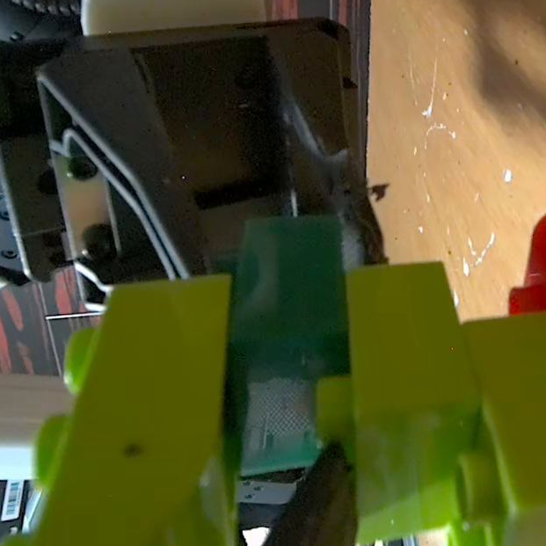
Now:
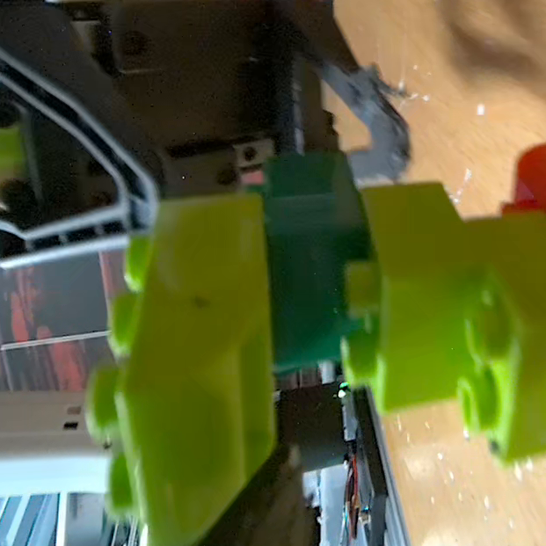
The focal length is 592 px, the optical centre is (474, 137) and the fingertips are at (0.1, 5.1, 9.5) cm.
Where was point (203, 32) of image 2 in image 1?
[211, 72]
